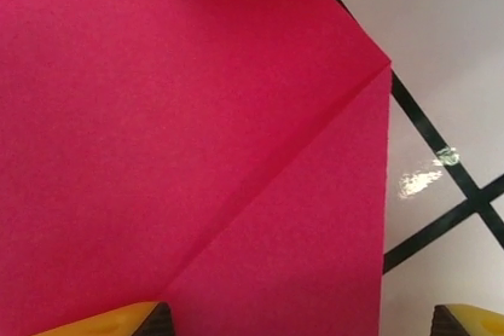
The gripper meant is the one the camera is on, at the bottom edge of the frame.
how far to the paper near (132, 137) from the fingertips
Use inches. around 2 inches
